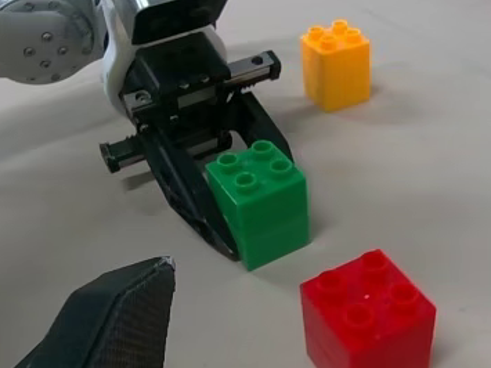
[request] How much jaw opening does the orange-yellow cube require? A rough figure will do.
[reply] 4 cm
